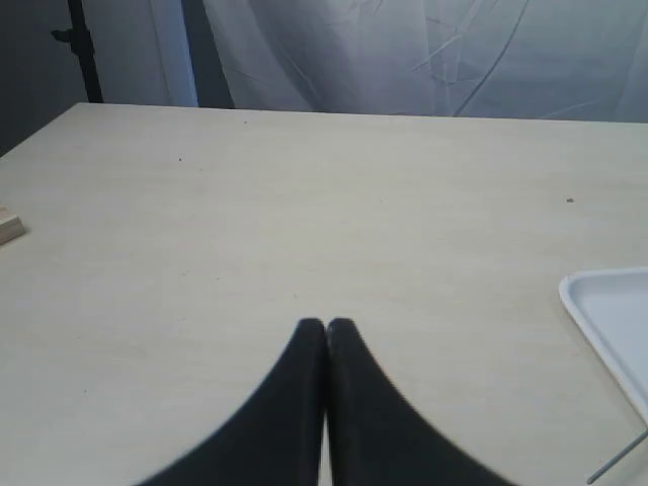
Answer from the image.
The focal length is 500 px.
How far are the tips of the gripper jaws from the wooden block?
A: 12.4 cm B: 39.4 cm C: 7.0 cm D: 22.1 cm
B
